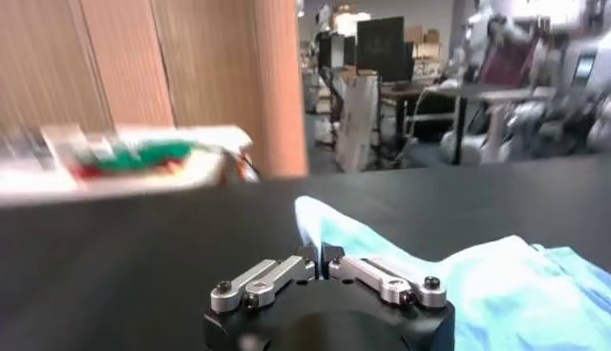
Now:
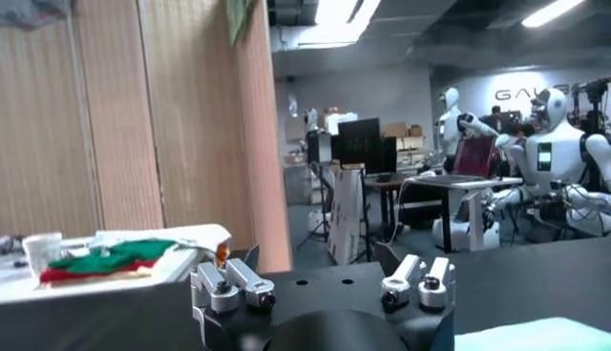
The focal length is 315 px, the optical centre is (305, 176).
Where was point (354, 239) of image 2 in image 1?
[364, 149]
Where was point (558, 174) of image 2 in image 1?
[597, 85]
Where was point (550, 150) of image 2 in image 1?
[593, 58]
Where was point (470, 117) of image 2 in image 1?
[503, 20]
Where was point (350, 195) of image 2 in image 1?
[364, 104]
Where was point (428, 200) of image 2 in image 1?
[441, 113]
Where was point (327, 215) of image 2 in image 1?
[336, 124]
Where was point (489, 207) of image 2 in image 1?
[509, 121]
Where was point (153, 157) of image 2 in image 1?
[158, 53]
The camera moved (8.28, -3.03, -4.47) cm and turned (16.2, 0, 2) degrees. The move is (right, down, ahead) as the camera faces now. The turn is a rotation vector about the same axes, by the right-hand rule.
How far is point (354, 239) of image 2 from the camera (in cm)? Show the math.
Same point in image 1: (364, 149)
Lens distortion: small
With the camera's turn undone = (364, 149) rotated by (-16.2, 0, -2) degrees = (365, 237)
Disparity in x = 365 − 354 = 11 px
Pixels from centre = 365 − 305 = 60 px
Depth = (focal length × move right − pixels from centre × move ahead) ÷ disparity = (315 × 8.28 − 60 × (-4.47)) ÷ 11 = (2608.2 − (-268.2)) ÷ 11 = 2876.4 ÷ 11 = 261.5 cm
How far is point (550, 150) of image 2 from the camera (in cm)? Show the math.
Same point in image 1: (593, 58)
Lens distortion: small
With the camera's turn undone = (593, 58) rotated by (-16.2, 0, -2) degrees = (572, 143)
Disparity in x = 572 − 550 = 22 px
Pixels from centre = 572 − 305 = 267 px
Depth = (focal length × move right − pixels from centre × move ahead) ÷ disparity = (315 × 8.28 − 267 × (-4.47)) ÷ 22 = (2608.2 − (-1193.49)) ÷ 22 = 3801.69 ÷ 22 = 172.8 cm
